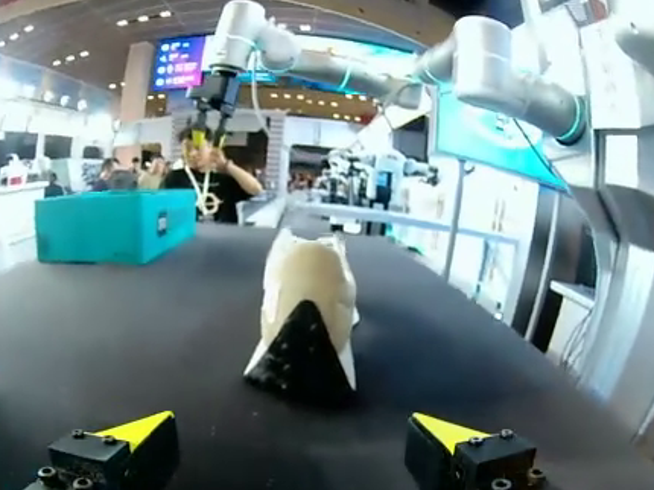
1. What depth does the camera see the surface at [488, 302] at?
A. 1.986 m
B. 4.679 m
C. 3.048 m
C
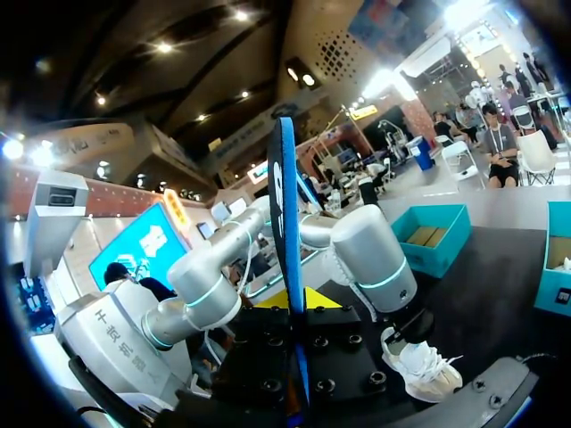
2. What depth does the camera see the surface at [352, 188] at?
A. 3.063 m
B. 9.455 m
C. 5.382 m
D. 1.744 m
C
